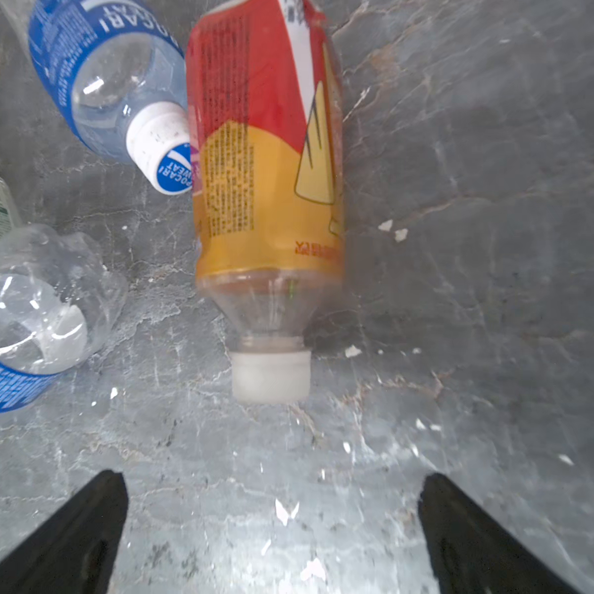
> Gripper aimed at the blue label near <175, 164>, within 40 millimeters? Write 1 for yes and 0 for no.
0
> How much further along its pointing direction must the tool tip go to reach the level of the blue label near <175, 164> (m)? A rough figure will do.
0.09
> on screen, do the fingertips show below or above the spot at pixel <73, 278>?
below
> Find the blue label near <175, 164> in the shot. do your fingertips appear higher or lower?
lower
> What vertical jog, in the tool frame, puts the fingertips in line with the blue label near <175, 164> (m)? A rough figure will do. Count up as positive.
0.07
